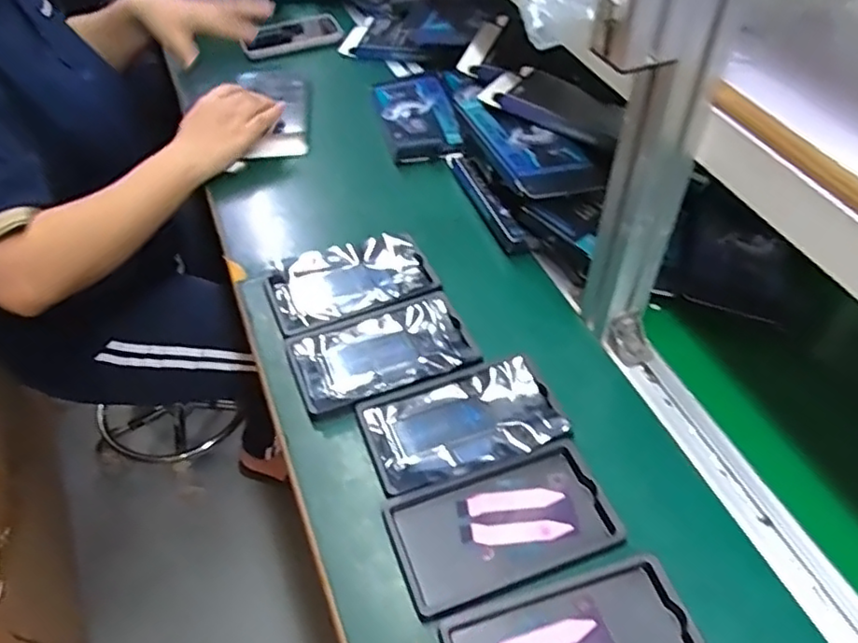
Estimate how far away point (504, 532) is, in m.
0.460
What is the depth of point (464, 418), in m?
0.509
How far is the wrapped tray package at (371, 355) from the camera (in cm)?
56.7
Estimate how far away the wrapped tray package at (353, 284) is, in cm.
62.0
